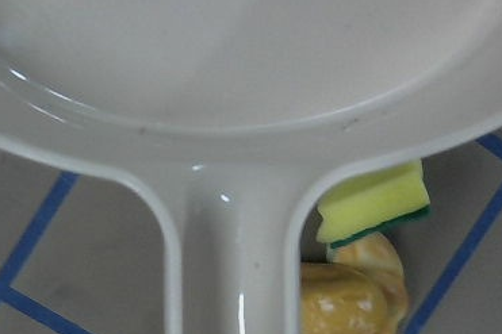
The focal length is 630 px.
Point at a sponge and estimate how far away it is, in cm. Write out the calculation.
Pixel: (372, 202)
Edges: (324, 219), (423, 184)
Apparent size = √((423 − 324)² + (219 − 184)²) = 105 px
True size ≈ 5.6 cm
Depth = focal length × true size ÷ apparent size = 630 × 5.6 ÷ 105 = 33.6 cm
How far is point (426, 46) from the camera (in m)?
0.176
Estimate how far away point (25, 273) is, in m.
0.375
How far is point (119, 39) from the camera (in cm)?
18.0
